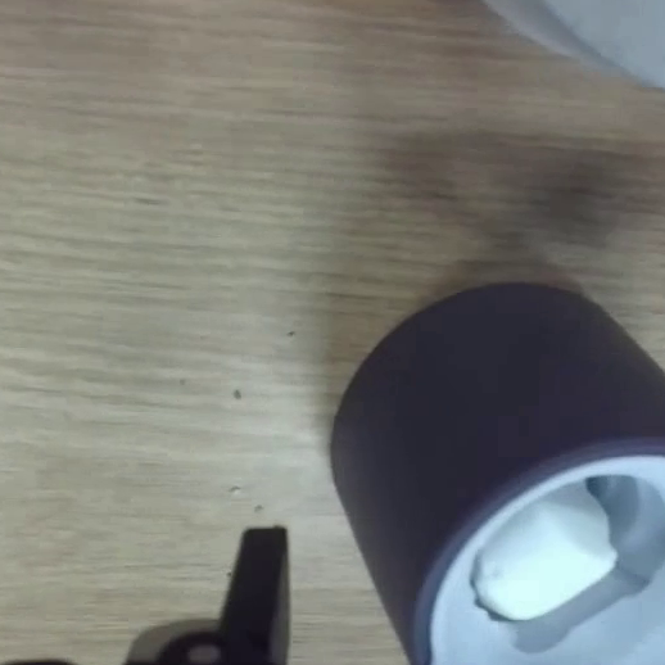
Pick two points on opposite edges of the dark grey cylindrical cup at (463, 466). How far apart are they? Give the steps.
Physical size ≈ 7.9 cm
Edge pixels: (356, 539), (639, 349)
Size in pixels = √((639 − 356)² + (539 − 349)²) = 341 px
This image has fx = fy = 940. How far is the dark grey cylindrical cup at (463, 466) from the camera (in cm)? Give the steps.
Distance from the camera = focal length × physical size ÷ size in pixels = 940 × 7.9 ÷ 341 = 21.8 cm
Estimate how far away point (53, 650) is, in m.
0.28
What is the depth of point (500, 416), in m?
0.19
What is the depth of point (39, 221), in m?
0.22
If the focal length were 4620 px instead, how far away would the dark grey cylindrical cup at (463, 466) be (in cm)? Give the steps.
Distance from the camera = focal length × physical size ÷ size in pixels = 4620 × 7.9 ÷ 341 = 107.0 cm
